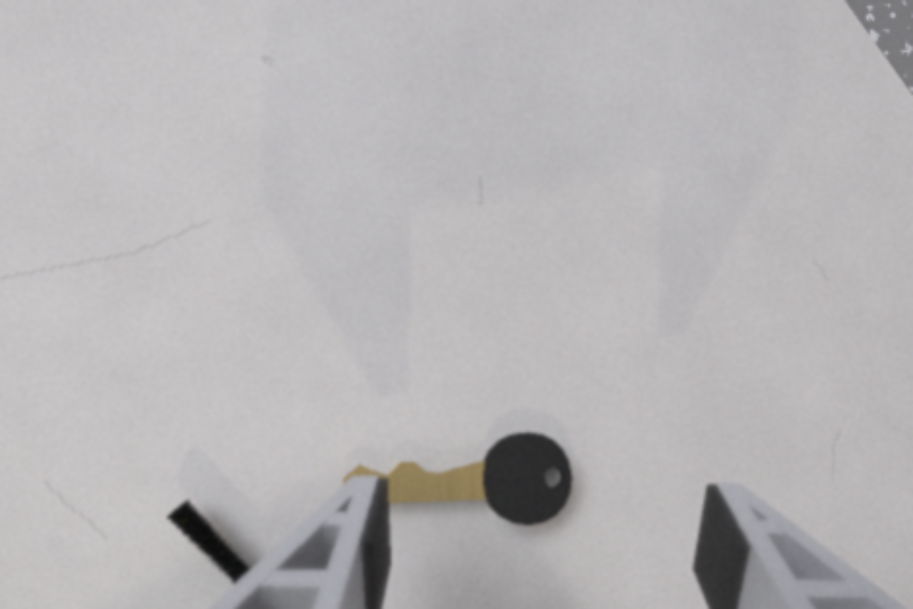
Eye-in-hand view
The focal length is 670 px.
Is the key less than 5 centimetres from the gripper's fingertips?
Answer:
Yes.
